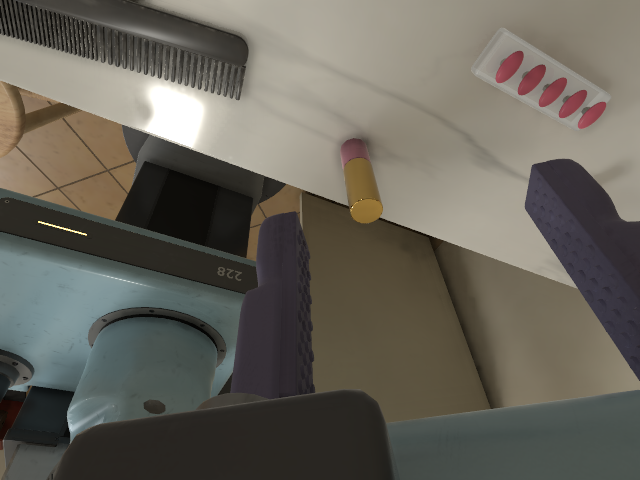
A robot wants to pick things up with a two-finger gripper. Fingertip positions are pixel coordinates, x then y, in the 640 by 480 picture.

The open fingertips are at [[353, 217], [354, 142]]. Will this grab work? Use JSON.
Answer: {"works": true}

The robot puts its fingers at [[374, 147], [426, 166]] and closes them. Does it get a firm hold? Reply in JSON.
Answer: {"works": false, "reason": "slips"}

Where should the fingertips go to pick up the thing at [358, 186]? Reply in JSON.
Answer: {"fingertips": [[329, 189], [392, 174]]}

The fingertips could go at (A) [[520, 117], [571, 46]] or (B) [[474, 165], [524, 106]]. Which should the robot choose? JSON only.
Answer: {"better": "A", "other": "misses"}

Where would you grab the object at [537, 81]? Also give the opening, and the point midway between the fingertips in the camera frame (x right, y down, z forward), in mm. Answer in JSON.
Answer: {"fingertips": [[512, 115], [572, 44]], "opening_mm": 53, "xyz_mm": [149, -106, 268]}

